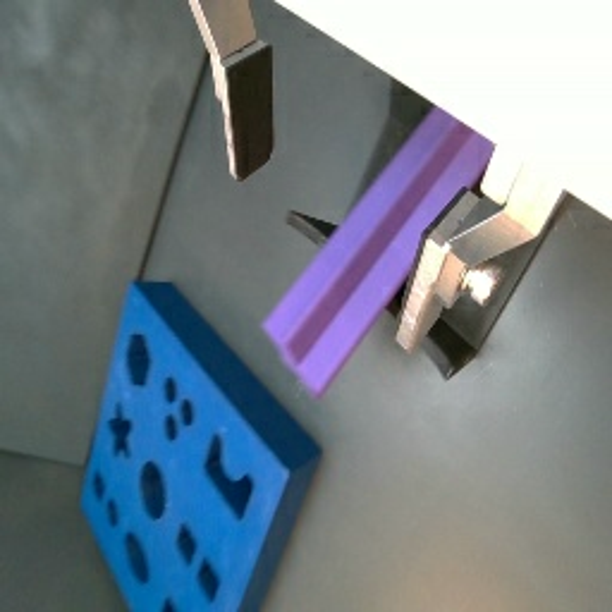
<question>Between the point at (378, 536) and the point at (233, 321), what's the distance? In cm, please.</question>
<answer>19.3cm.</answer>
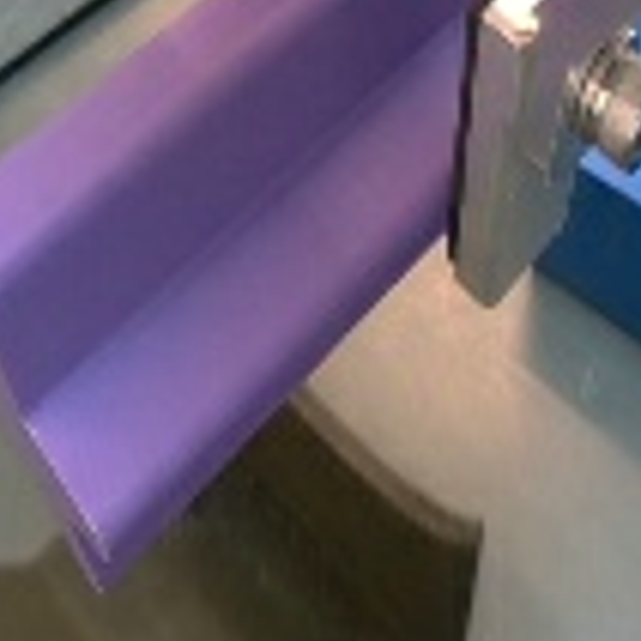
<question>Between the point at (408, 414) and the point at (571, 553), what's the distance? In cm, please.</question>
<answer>6.7cm.</answer>
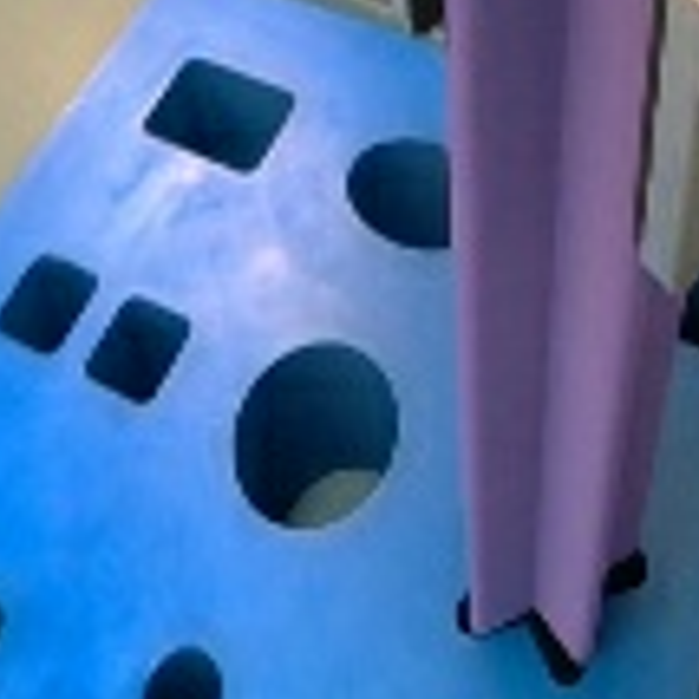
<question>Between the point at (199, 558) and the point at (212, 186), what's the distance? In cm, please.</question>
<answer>9.4cm.</answer>
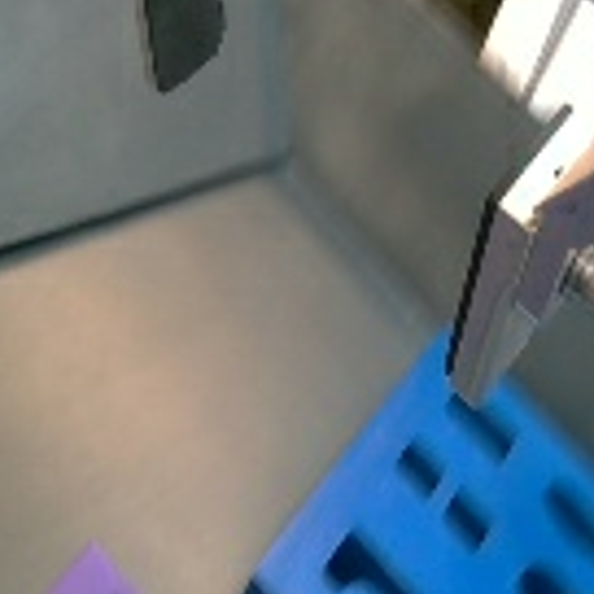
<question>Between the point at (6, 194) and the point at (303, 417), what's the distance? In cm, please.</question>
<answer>21.1cm.</answer>
